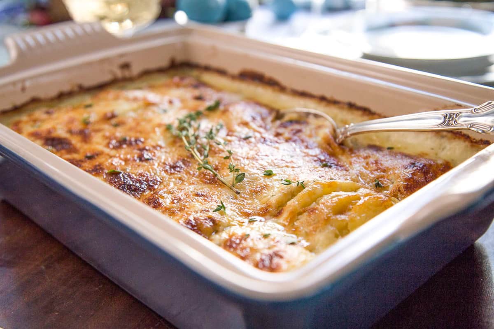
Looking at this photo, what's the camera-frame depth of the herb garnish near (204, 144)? 38.9 cm
